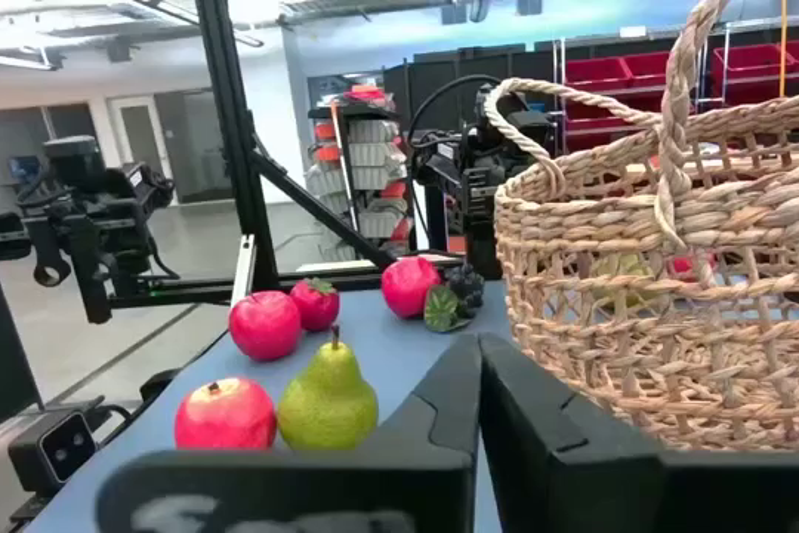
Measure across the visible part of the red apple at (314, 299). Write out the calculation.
True span ≈ 6.4 cm
Opposite edges: (314, 279), (314, 330)
Span in the image = 330 - 279 = 51 px
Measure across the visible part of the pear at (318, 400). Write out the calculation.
True span ≈ 7.0 cm
Opposite edges: (278, 423), (362, 376)
Span in the image = √((362 - 278)² + (423 - 376)²) = 96 px
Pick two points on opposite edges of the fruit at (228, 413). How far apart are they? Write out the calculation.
True span ≈ 6.6 cm
Opposite edges: (178, 413), (272, 413)
Span in the image = 272 - 178 = 94 px
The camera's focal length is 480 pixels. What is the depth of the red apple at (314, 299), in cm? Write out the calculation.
Distance = focal length × true span / span in the image = 480 × 6.4 / 51 = 60.2 cm
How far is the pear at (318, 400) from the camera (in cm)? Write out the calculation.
Distance = focal length × true span / span in the image = 480 × 7.0 / 96 = 35.0 cm
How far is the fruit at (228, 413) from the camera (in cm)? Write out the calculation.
Distance = focal length × true span / span in the image = 480 × 6.6 / 94 = 33.7 cm
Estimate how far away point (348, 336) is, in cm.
60.3
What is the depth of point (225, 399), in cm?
35.9
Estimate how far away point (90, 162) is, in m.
0.735
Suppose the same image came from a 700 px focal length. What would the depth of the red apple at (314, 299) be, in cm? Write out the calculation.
Distance = focal length × true span / span in the image = 700 × 6.4 / 51 = 87.8 cm
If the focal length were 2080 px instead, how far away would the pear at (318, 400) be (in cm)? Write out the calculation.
Distance = focal length × true span / span in the image = 2080 × 7.0 / 96 = 151.7 cm
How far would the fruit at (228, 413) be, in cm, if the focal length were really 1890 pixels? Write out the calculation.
Distance = focal length × true span / span in the image = 1890 × 6.6 / 94 = 132.7 cm
